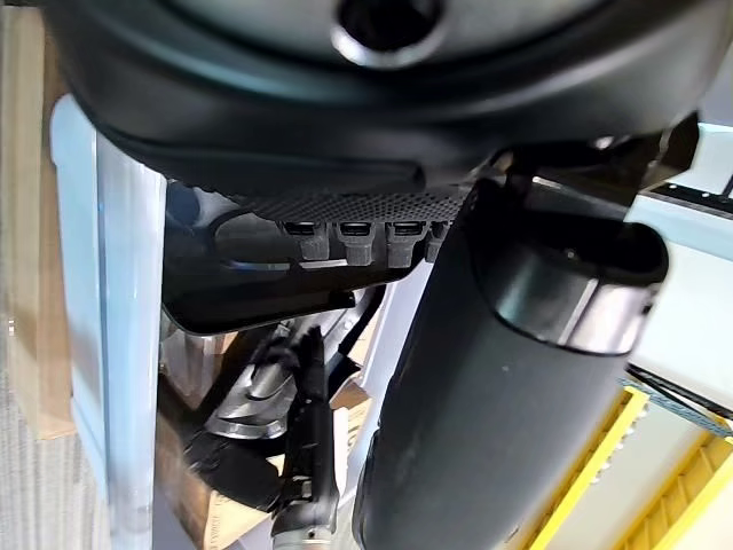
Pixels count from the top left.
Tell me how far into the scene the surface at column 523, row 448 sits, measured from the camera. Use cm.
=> Maybe 6.3 centimeters.
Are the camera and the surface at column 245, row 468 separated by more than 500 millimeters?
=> no
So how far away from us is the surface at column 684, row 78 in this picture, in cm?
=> 3.8 centimeters from the camera.
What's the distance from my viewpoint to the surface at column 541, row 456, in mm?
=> 64 millimeters from the camera.
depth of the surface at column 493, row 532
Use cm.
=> It's 7.8 centimeters away.
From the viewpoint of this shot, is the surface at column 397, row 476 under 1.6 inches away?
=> no
